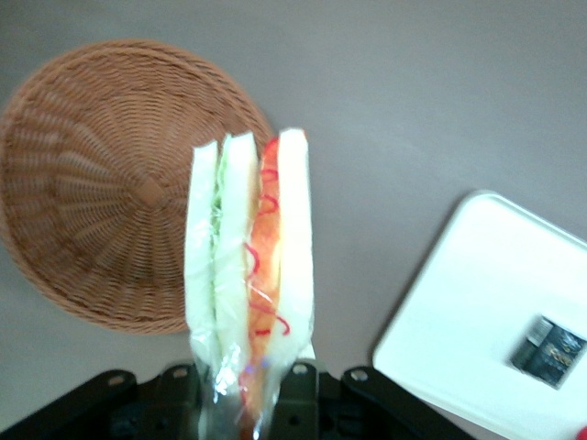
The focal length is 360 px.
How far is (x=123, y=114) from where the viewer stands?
14.69 inches

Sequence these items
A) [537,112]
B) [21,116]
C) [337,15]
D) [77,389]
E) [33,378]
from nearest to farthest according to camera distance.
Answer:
[77,389] → [21,116] → [337,15] → [537,112] → [33,378]

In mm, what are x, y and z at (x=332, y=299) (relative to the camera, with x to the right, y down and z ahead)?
(45, 91, 435)

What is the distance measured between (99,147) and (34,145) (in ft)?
0.194

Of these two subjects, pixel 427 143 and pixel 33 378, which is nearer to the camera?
pixel 427 143

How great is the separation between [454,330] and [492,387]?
97 millimetres

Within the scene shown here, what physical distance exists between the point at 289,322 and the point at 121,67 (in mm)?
335

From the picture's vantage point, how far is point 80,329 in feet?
1.415

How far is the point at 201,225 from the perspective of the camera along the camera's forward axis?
12.5cm

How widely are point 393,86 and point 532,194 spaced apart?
0.687ft

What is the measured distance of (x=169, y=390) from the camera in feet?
0.346

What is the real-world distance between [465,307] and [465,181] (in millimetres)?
156

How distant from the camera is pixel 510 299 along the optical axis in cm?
43.8

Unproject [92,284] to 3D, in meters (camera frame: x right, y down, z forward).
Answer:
(-0.224, 0.066, 0.389)

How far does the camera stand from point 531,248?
428mm

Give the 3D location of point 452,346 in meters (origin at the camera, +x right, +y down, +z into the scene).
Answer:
(0.198, 0.154, 0.447)

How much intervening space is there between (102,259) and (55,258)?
4.5 cm

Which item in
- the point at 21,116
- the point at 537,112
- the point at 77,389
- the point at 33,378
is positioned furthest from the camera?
the point at 33,378

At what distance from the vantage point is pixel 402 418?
92 millimetres

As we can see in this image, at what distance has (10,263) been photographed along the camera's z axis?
1.360 ft

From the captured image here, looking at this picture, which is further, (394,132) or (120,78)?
(394,132)

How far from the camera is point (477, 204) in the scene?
0.417 m

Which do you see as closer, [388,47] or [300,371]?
[300,371]
